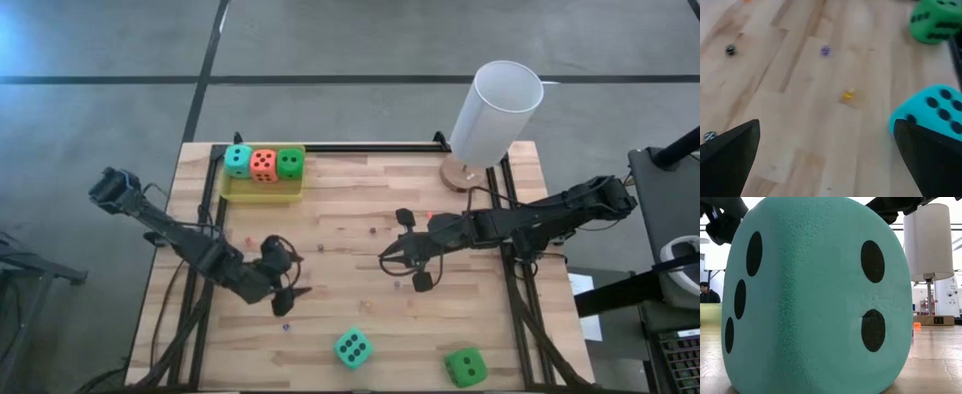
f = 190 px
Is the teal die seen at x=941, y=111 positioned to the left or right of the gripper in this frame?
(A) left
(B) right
(B) right
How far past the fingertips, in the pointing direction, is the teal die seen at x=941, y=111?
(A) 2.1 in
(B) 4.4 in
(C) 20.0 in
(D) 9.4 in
(B) 4.4 in
